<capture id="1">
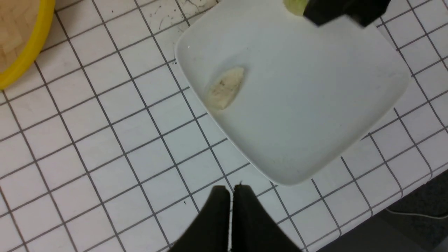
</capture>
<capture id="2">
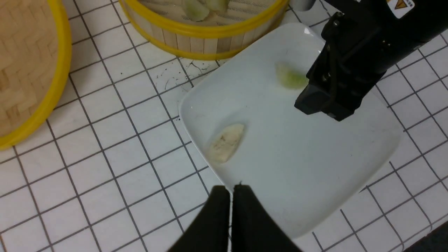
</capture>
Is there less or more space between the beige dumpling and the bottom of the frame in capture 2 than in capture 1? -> less
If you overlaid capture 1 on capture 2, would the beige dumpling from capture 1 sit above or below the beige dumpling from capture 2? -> above
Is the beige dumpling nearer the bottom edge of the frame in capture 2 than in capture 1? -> yes
